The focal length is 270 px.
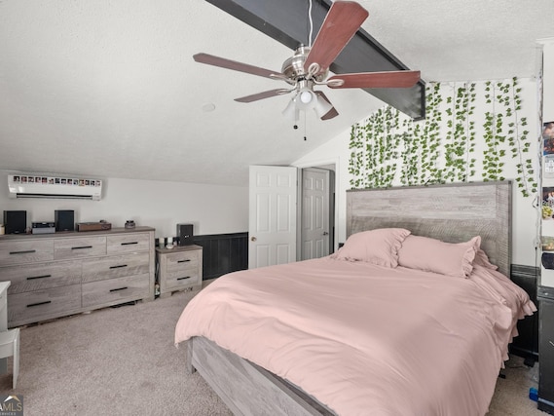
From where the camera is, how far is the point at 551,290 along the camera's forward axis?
1768 millimetres

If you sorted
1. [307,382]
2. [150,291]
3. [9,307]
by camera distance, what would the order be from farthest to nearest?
[150,291], [9,307], [307,382]

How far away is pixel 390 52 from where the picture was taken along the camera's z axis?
2.09 m

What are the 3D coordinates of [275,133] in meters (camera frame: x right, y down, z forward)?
(-0.03, -0.92, 3.32)

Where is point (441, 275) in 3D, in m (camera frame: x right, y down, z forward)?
(1.34, 0.55, 2.19)

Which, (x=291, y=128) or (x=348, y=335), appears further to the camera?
(x=291, y=128)

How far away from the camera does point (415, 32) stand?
1786 millimetres

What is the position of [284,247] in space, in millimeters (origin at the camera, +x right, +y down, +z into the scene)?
(115, 621, 4116)

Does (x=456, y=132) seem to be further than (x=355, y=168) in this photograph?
No

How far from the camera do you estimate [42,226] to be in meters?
2.93

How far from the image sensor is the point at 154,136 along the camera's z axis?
9.39ft

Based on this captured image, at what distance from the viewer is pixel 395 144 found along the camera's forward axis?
10.6ft

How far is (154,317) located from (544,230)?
3575mm

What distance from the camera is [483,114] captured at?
2.63 meters

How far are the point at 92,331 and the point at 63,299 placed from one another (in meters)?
0.59

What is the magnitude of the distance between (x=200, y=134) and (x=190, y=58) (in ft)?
3.52

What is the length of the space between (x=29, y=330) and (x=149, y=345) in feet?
4.39

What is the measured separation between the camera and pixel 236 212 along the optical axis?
484cm

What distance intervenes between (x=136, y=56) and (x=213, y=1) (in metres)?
0.91

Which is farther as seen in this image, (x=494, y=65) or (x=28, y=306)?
(x=28, y=306)

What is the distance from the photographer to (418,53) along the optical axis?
2.09 meters

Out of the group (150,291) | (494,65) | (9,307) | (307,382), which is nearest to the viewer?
(307,382)

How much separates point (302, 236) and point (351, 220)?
106 cm
